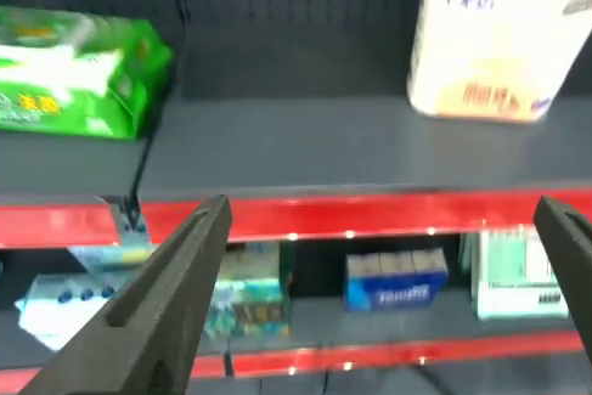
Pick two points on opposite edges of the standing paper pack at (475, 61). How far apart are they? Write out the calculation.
True size ≈ 15.2 cm
Edge pixels: (411, 61), (574, 61)
Size in the image = 574 − 411 = 163 px
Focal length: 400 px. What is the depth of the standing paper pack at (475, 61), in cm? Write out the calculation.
Depth = focal length × true size / size in the image = 400 × 15.2 / 163 = 37.3 cm
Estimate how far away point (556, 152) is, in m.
0.392
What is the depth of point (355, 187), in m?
0.347
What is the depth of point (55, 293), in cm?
66.4
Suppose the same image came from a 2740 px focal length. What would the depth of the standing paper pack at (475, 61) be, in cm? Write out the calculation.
Depth = focal length × true size / size in the image = 2740 × 15.2 / 163 = 255.5 cm
